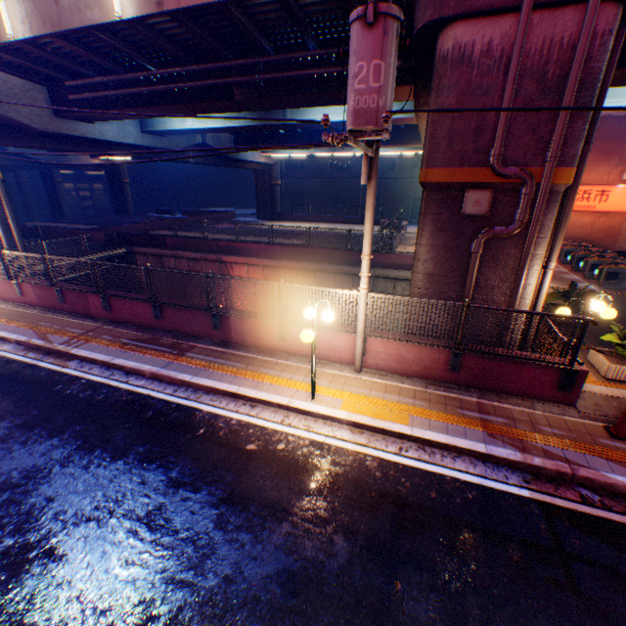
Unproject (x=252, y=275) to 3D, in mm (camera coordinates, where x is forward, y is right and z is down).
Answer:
(21094, -4054, -2538)

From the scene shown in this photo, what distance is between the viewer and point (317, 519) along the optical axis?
4941mm

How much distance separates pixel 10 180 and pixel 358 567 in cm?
11121

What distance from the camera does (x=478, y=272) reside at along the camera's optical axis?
8211 millimetres

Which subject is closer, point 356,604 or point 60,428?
point 356,604

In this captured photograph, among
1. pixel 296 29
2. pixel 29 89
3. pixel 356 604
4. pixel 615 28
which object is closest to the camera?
pixel 356 604

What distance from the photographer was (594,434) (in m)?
6.43

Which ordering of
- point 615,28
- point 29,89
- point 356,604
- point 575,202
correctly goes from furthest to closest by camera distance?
1. point 575,202
2. point 29,89
3. point 615,28
4. point 356,604

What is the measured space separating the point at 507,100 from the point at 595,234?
805 inches

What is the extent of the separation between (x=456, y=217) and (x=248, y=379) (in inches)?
265

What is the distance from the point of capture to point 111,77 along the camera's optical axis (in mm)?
13766

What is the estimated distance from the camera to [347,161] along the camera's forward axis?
47688mm

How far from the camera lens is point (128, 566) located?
431 centimetres

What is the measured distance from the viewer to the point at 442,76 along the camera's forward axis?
7039mm

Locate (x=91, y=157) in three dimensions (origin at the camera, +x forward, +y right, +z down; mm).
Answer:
(43031, -30458, -21314)

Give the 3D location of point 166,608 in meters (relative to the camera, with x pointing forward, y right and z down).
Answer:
(3.89, -1.82, 3.67)

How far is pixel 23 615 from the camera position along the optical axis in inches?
150

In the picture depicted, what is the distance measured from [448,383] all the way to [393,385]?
140 cm

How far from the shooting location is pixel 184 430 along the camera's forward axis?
22.0 ft

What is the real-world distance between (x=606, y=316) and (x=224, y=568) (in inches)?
353

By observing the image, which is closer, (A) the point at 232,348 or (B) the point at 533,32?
(B) the point at 533,32

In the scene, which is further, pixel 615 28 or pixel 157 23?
pixel 157 23

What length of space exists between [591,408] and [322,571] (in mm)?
6876
